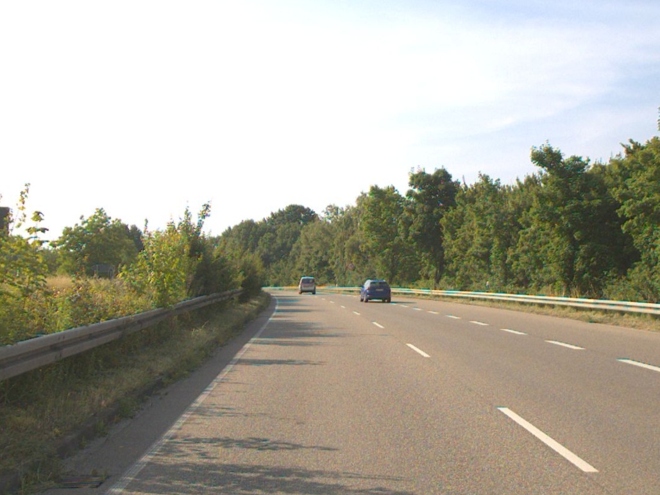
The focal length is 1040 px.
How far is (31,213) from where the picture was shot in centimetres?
970

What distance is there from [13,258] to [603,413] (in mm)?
6822

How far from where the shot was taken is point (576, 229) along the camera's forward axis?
48337 millimetres

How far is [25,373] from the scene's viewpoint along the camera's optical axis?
32.6 ft

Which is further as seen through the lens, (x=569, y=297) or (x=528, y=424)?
(x=569, y=297)

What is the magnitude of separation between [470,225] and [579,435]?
63.5m

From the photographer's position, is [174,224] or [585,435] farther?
[174,224]

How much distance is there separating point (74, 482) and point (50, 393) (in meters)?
3.88

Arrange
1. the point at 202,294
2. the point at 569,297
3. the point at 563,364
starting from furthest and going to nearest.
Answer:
1. the point at 569,297
2. the point at 202,294
3. the point at 563,364

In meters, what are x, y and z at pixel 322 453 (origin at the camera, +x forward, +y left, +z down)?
(9.28, 0.07, 1.76)

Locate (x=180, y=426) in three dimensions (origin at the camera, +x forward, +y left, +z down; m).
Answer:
(10.90, 1.57, 1.79)

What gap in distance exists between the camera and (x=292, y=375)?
16510mm

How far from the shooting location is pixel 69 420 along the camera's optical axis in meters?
9.95

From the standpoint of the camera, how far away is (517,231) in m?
62.2

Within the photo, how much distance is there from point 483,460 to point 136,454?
308cm

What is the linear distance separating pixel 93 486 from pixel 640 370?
12275mm

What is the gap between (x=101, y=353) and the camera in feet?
45.7

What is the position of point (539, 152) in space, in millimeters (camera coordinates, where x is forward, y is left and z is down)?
(49495, -10038, -4340)

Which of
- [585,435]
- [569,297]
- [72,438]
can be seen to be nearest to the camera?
[72,438]

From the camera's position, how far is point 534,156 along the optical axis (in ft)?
163

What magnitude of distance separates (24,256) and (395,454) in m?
4.34

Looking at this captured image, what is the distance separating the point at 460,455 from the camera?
9.04 m

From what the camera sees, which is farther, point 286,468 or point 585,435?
point 585,435
